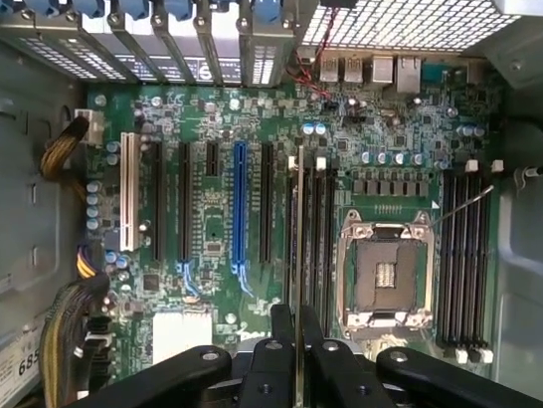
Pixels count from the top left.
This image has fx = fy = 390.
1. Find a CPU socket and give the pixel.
(383, 272)
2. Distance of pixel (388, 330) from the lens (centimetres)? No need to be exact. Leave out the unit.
31
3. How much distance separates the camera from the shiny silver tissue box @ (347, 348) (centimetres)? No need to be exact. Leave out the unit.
shiny silver tissue box not visible
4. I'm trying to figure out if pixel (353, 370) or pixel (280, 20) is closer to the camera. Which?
pixel (353, 370)
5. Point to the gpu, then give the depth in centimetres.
not found
